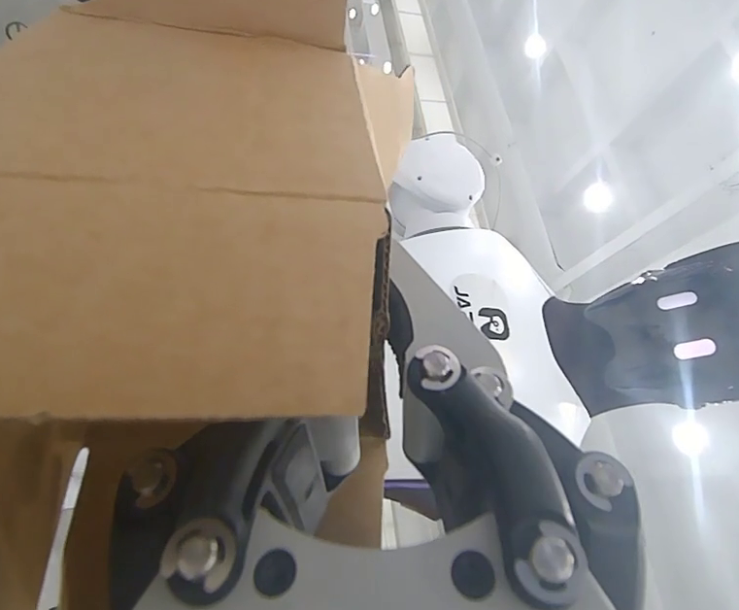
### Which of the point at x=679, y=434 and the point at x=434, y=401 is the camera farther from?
The point at x=679, y=434

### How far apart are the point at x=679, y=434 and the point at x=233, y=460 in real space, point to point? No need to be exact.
About 4551 mm

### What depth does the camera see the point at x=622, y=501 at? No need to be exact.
About 72 mm

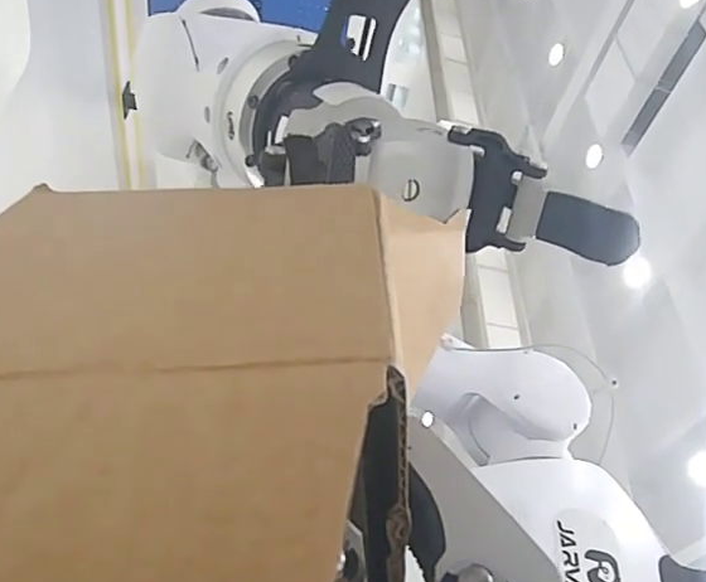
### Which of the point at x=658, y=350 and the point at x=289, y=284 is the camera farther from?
The point at x=658, y=350

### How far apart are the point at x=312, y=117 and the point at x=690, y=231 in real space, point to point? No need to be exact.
About 5263 mm

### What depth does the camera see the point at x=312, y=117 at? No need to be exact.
About 258 mm

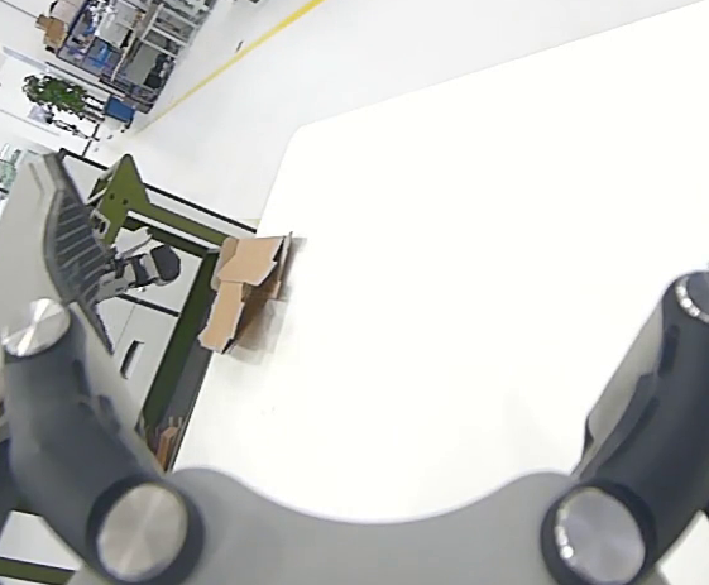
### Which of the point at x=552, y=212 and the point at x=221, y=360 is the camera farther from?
The point at x=221, y=360

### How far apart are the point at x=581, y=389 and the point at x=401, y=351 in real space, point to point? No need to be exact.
About 184 mm

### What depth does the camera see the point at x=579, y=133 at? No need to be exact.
About 403 mm

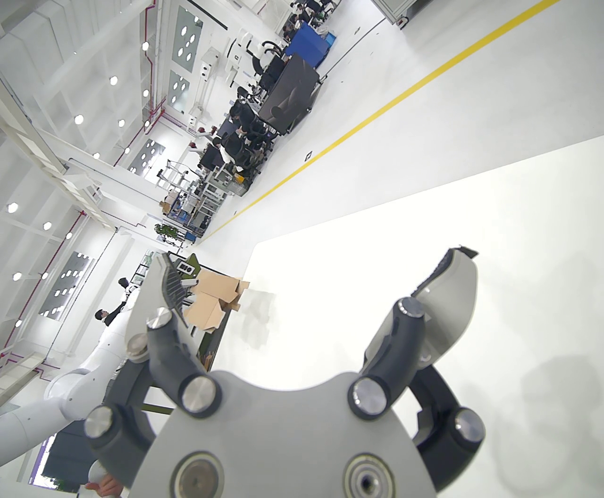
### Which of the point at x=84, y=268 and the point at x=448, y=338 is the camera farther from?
The point at x=84, y=268

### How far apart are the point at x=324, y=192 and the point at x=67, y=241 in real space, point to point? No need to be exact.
About 6022 mm

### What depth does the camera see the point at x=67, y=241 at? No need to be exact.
About 4556 mm

